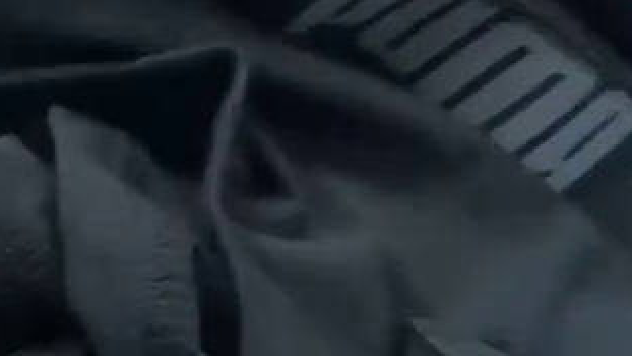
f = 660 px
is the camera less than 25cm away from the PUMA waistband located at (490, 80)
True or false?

True

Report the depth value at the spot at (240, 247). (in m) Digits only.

0.087

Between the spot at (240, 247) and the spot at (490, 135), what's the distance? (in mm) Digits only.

64

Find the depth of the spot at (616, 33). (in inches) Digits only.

6.4

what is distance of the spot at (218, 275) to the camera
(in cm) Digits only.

8.6

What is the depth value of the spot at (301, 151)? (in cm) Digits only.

11.1

